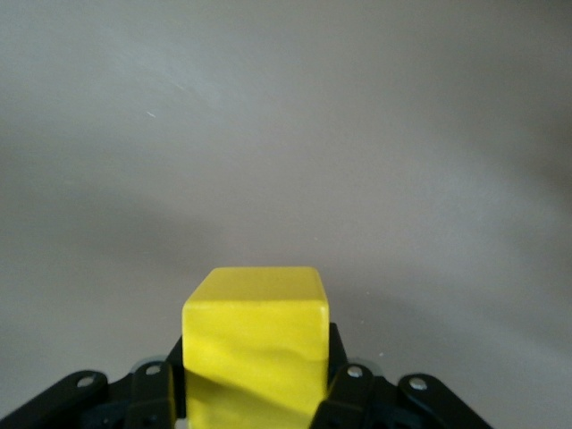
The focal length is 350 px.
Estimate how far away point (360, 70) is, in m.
0.284
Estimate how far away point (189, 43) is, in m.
0.286
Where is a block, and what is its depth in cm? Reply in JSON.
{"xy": [256, 322], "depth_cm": 11.7}
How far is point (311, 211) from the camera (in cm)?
29.6
